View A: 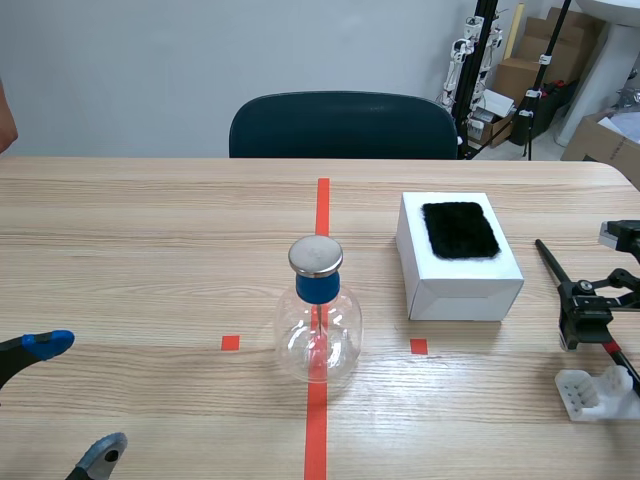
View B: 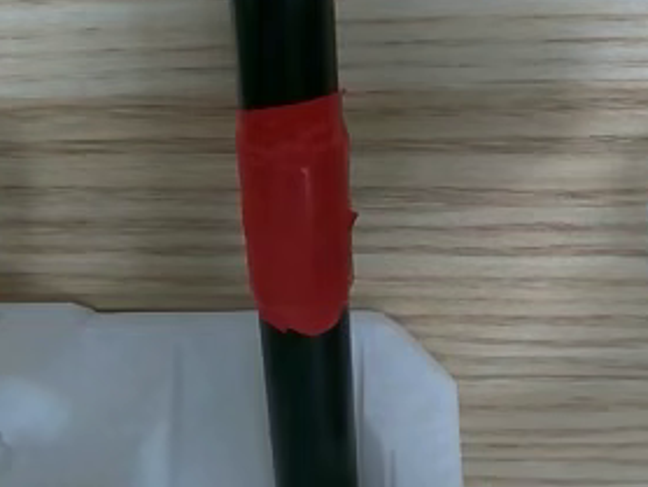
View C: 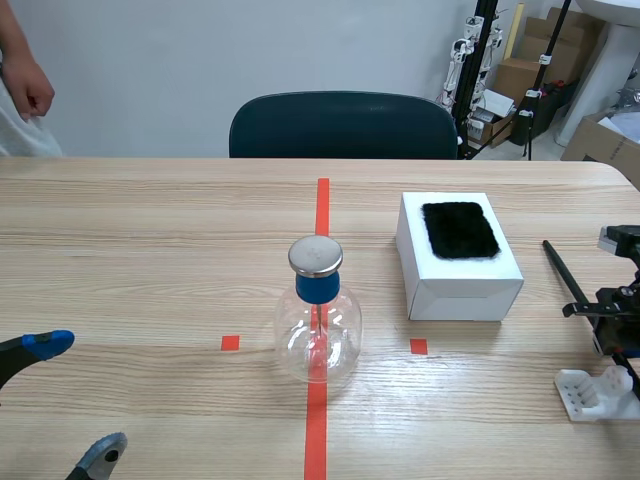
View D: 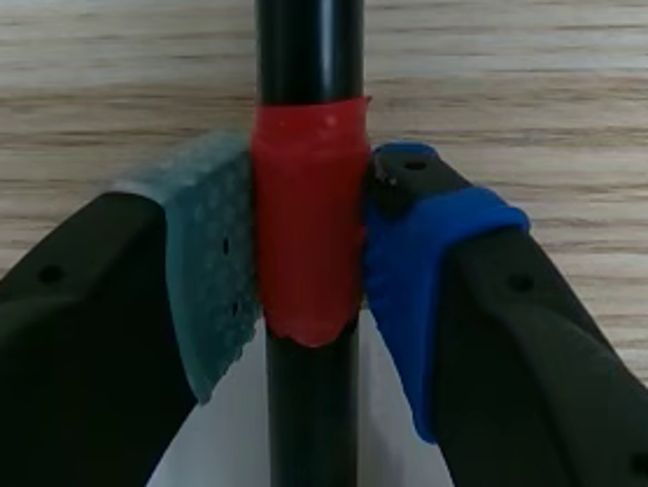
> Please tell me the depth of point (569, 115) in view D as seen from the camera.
13.1 centimeters
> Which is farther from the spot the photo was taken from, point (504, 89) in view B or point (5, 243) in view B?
Point (5, 243) in view B
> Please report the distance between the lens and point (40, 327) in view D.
7.8 centimeters
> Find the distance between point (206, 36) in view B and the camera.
13.2 centimeters
